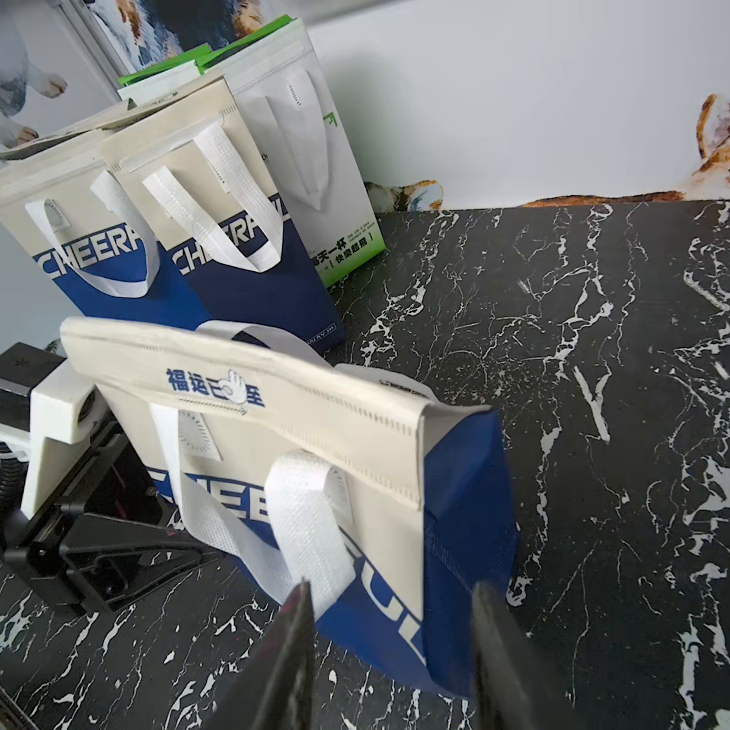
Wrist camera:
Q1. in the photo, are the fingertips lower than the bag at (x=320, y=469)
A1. Yes

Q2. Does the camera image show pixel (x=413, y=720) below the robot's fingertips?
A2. Yes

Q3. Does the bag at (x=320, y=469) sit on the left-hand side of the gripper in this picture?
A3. Yes

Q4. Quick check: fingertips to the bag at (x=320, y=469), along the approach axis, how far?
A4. 0.04 meters

